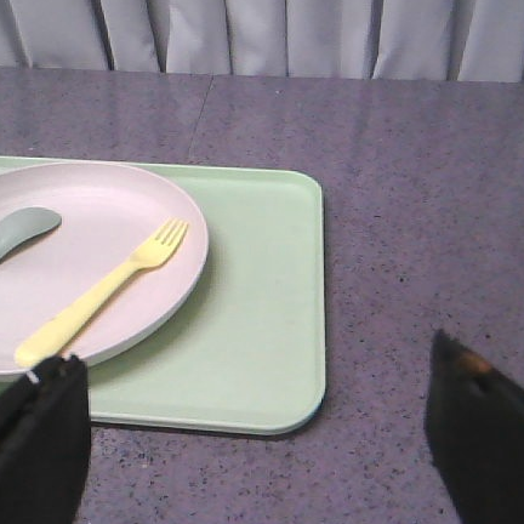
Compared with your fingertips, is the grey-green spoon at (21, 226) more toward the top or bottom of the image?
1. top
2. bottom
1.

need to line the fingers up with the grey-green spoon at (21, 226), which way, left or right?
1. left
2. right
1.

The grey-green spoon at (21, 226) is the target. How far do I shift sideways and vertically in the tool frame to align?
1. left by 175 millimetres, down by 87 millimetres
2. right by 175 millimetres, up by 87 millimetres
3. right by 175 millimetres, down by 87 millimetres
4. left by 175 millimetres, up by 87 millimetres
1.

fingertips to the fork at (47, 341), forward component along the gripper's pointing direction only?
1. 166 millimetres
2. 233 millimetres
2.

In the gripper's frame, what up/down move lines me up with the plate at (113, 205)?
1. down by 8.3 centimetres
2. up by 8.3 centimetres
1.

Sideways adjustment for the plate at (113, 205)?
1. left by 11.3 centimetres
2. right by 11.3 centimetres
1.

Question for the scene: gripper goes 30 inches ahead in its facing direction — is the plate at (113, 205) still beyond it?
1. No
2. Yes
1.

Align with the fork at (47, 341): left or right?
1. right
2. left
2.

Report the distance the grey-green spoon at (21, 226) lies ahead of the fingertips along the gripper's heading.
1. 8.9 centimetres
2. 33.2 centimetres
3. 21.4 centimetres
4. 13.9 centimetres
2.

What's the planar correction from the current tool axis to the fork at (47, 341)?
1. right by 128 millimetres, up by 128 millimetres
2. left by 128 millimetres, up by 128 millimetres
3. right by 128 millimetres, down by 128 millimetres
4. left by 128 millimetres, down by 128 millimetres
4.

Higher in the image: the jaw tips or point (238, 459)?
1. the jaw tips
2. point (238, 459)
1.

